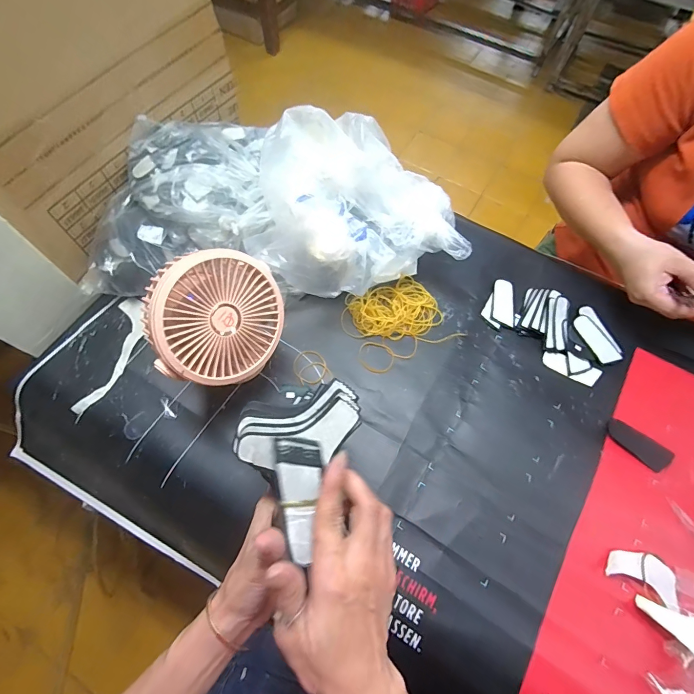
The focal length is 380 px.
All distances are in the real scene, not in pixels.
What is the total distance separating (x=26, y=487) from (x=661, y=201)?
1.470m

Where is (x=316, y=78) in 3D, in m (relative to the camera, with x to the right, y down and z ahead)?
(-0.139, -1.247, 1.777)

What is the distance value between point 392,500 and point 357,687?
0.597 feet

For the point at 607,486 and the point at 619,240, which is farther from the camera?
the point at 619,240

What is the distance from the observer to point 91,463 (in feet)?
1.485

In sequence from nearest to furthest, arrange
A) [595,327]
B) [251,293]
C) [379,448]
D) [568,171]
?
[251,293]
[379,448]
[595,327]
[568,171]

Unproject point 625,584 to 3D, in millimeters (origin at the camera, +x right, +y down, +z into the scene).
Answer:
(279, 238, 383)

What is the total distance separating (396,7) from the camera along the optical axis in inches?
76.39

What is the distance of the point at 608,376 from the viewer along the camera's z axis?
18.60 inches

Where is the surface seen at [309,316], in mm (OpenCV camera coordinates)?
(-50, -41, 507)

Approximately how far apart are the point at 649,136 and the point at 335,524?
1.935 feet

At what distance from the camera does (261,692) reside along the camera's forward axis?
1.408 feet

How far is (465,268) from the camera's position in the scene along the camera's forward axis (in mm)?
537

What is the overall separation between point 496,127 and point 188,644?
2030mm

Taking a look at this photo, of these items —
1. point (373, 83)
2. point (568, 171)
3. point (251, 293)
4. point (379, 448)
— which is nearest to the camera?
point (251, 293)

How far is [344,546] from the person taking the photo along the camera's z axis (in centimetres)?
26.2

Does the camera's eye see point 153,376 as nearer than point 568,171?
Yes

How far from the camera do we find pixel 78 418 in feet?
1.454

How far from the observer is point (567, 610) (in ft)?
1.217

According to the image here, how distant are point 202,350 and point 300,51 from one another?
2.034 meters

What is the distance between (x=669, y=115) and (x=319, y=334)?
495 millimetres

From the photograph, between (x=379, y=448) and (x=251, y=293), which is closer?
(x=251, y=293)

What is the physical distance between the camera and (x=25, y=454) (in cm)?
50.0
